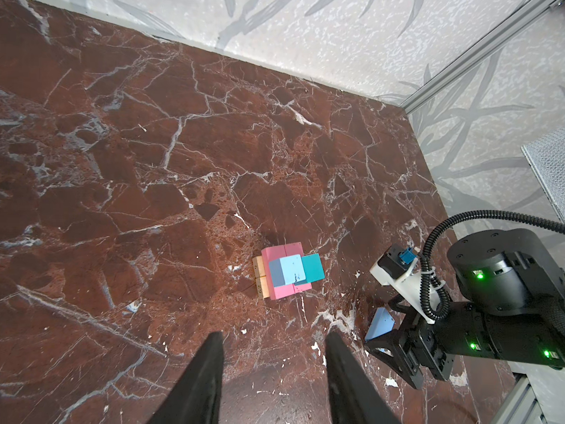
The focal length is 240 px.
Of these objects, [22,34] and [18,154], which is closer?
[18,154]

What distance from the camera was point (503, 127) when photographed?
599 mm

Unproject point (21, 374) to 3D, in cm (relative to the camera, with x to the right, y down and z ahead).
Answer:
(-21.1, 12.3, 18.7)

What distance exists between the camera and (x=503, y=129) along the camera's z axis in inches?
23.58

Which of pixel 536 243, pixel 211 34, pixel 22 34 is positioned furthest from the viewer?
pixel 211 34

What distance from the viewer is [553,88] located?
529mm

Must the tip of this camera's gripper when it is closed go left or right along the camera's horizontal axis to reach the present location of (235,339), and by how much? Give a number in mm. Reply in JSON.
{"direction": "left", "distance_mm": 53}

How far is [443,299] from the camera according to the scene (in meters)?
0.298

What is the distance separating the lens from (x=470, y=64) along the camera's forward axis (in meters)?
0.630

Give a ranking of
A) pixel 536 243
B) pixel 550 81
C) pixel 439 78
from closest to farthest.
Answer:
pixel 536 243
pixel 550 81
pixel 439 78

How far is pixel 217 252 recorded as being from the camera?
11.84 inches

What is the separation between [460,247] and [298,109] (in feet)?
1.150

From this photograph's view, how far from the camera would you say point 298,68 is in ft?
1.741

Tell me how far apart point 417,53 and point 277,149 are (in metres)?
0.470

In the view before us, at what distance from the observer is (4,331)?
7.47 inches

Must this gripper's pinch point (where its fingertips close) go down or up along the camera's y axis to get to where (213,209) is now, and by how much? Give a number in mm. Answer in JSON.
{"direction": "up", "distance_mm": 53}

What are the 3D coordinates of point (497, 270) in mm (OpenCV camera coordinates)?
(197, 50, 223)

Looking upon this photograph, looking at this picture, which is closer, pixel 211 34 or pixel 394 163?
pixel 211 34

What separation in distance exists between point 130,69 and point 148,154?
122mm

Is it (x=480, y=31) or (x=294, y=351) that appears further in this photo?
(x=480, y=31)

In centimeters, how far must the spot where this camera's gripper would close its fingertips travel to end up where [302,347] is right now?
25.6

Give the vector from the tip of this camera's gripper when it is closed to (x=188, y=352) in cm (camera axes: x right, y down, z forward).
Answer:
(-9.8, 8.9, 15.7)

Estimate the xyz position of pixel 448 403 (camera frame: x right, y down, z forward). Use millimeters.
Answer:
(293, 316, 426)

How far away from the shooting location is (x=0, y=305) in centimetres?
19.3

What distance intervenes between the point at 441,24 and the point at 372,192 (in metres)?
0.385

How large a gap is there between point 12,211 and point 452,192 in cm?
88.2

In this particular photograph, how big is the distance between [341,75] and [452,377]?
64.4cm
